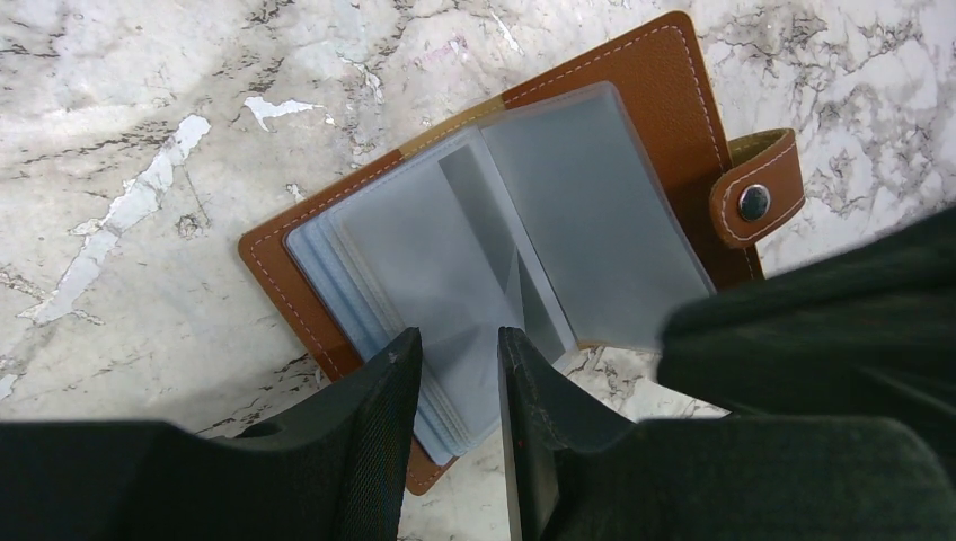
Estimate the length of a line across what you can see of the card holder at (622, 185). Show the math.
Physical size ≈ 13.7 cm
Opposite edges: (319, 361), (724, 136)
Size in the image = sqrt((724 - 319)^2 + (361 - 136)^2) = 463 px
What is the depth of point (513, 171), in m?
0.153
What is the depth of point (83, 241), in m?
0.119
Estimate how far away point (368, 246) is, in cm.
14.5
